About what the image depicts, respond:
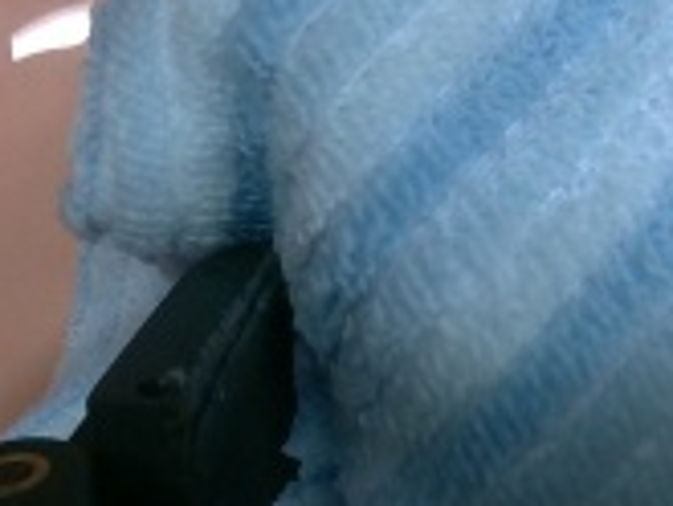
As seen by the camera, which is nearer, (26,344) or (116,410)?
(116,410)

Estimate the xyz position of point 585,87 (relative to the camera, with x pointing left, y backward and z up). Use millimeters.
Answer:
(-23, -80, 15)

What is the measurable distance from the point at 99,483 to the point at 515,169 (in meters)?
0.043

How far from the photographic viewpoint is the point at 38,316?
0.153 m

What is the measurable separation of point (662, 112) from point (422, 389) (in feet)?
0.111

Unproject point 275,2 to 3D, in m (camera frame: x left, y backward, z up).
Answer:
(0.006, -0.086, 0.024)

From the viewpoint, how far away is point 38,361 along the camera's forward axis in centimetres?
15.3

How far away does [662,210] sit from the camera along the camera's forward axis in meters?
0.078

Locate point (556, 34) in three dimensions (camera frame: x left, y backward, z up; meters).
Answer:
(-0.021, -0.082, 0.021)

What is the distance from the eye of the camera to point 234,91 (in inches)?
3.50

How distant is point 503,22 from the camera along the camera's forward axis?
8.2 centimetres

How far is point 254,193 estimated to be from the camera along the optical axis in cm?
9.1

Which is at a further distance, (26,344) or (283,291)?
(26,344)

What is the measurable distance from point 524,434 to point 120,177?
4.9cm

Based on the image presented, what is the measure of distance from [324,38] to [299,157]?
12mm

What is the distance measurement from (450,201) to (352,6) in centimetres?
2.1

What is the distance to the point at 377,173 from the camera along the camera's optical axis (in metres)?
0.081

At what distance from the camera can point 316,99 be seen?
0.084 m

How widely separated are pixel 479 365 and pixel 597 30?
0.110ft

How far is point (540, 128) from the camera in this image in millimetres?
80

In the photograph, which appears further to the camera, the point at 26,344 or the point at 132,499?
the point at 26,344
